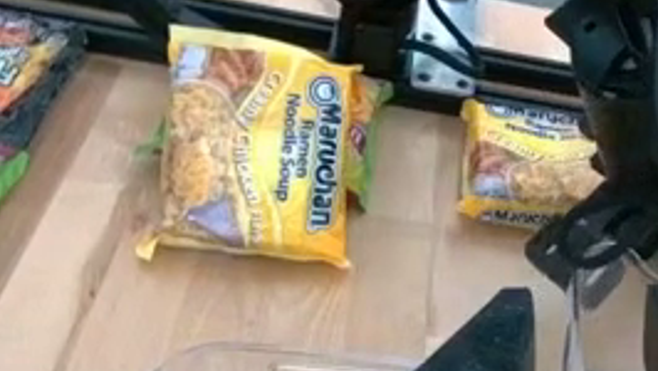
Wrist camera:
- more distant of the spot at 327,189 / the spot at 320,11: spot at 320,11
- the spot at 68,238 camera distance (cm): 50.8
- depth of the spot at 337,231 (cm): 49.7
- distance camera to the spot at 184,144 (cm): 49.8
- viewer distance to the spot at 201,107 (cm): 50.6
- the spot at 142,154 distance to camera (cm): 56.2
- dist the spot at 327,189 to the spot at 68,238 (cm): 15.1
